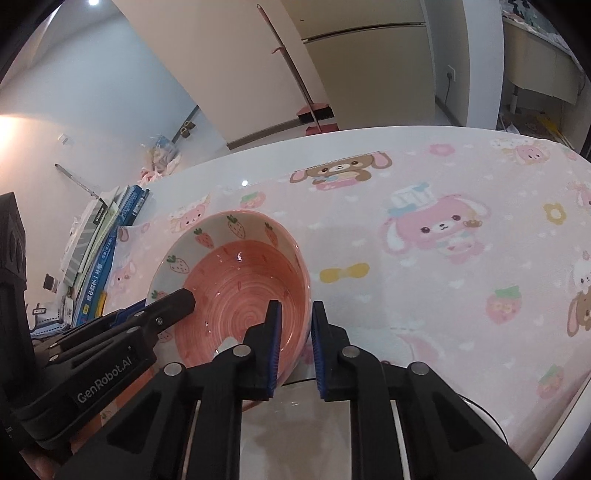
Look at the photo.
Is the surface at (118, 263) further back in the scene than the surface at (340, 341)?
Yes
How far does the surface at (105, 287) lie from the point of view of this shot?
11 inches
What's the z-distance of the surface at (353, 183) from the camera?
7 inches
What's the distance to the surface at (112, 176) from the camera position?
64 inches
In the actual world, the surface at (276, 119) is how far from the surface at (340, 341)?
62 inches
